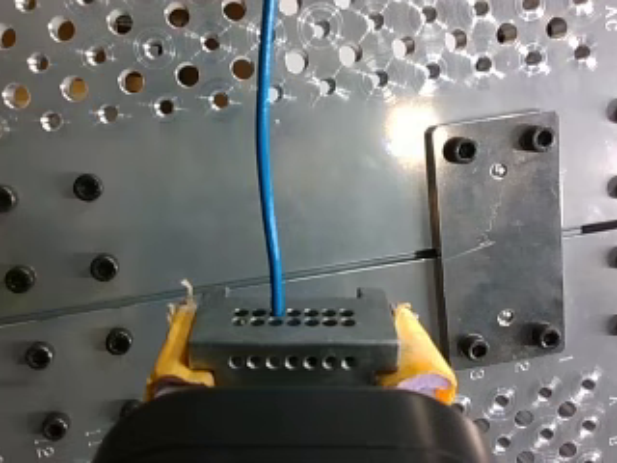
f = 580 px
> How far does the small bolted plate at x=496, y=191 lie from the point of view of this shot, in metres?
0.227 meters
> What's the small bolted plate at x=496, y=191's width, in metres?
0.051 meters
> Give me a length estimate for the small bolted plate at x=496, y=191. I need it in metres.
0.099 meters
